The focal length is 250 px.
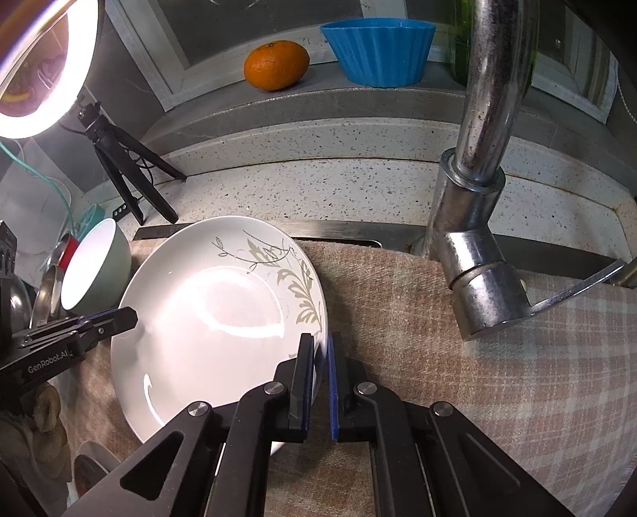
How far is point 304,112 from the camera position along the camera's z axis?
0.728 ft

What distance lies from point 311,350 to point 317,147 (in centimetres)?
23.2

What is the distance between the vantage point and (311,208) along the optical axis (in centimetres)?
23.7

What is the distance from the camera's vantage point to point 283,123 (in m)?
0.24

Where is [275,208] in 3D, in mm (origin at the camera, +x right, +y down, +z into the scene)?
(-47, -70, 248)

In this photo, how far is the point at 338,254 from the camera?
0.552ft

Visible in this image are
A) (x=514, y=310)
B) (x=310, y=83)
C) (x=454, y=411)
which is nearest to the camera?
(x=454, y=411)

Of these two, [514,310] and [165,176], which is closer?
[514,310]

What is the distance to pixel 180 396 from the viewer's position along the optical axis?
0.475 ft

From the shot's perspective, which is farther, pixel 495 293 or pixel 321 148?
pixel 321 148

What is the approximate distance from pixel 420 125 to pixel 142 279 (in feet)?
0.98

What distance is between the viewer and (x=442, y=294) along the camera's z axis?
0.14m

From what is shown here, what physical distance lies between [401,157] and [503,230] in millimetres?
134

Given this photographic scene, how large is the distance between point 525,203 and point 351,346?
0.24 meters

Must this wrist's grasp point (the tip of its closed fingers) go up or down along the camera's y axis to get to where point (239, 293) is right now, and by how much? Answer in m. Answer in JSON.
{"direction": "up", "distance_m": 0.024}

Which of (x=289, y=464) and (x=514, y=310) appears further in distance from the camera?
(x=289, y=464)

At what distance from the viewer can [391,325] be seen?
0.14m

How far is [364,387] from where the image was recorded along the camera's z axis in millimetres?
77

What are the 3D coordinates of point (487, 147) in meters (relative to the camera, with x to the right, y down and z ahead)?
(0.069, -0.053, 0.074)

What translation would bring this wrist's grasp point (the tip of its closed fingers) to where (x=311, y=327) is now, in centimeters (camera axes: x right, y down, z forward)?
(-0.6, -0.8, 0.6)

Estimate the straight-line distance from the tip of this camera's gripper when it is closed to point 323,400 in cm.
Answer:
3.6

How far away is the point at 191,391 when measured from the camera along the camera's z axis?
0.15m

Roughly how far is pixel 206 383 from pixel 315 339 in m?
0.09

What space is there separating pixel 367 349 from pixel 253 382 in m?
0.07

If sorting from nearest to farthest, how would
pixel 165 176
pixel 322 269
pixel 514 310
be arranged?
pixel 514 310, pixel 322 269, pixel 165 176

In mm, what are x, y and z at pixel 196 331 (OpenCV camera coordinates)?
(-93, 42, 166)

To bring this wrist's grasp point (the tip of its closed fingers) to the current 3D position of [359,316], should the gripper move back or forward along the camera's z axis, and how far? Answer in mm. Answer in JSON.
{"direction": "forward", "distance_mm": 19}
